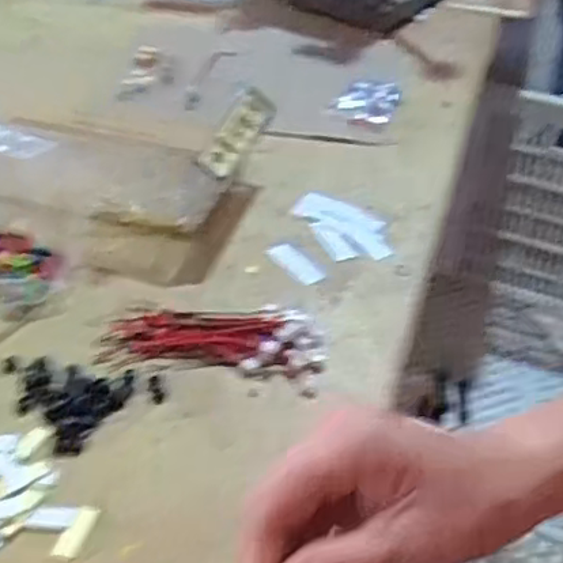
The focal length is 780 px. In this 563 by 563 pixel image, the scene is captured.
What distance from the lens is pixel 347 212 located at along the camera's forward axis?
1.980 ft

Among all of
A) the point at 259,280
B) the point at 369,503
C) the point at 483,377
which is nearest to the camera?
the point at 369,503

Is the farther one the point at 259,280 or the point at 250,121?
the point at 250,121

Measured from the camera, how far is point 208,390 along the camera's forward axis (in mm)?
458

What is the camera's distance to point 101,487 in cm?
40.8

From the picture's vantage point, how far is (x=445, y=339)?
1136 millimetres

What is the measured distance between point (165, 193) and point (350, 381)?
22.2 centimetres

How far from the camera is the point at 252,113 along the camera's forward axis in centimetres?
60.2

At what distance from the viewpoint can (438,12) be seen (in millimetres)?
943

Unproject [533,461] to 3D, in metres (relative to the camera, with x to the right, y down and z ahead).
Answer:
(0.099, 0.071, 0.300)

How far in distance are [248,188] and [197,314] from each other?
15.4 centimetres

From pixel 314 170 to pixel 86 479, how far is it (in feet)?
1.107

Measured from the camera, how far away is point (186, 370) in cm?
47.1

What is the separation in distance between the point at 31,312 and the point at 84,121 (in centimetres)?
25.3

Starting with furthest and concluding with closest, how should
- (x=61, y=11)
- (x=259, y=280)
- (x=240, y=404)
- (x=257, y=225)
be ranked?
(x=61, y=11) → (x=257, y=225) → (x=259, y=280) → (x=240, y=404)

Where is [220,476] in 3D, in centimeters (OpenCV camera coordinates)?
(-3.2, 10.4, 41.8)

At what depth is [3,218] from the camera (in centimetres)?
58.4

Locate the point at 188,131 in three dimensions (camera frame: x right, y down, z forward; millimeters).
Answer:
(-82, -133, 695)

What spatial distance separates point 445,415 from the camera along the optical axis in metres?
0.975

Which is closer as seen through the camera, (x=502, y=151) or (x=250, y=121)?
(x=250, y=121)

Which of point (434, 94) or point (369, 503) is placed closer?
point (369, 503)

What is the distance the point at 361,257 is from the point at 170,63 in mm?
353

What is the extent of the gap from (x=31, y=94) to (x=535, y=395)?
0.735m
